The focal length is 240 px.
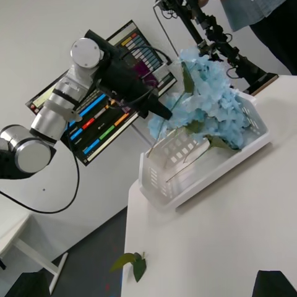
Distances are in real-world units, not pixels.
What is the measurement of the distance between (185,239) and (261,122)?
33.1cm

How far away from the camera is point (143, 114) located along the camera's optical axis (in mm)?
604

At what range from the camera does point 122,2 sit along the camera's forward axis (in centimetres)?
215.9

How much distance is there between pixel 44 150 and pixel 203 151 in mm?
491

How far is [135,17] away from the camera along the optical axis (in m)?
2.205

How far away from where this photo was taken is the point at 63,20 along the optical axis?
2.167 metres

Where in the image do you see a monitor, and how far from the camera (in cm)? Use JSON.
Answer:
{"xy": [112, 114], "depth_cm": 207.7}

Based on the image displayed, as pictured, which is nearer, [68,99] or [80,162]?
[68,99]

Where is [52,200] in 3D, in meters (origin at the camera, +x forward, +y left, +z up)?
(2.763, 1.110, -0.598)

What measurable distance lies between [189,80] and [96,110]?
155.6 cm

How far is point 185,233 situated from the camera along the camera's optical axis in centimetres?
56.8

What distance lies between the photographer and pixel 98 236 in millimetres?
2817

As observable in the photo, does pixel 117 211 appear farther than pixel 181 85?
Yes

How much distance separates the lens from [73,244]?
297.9cm

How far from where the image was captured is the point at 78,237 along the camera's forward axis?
295.3cm

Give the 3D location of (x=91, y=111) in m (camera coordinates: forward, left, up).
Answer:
(2.018, 0.468, 0.308)

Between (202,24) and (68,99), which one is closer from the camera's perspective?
(68,99)

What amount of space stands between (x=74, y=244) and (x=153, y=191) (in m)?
2.733
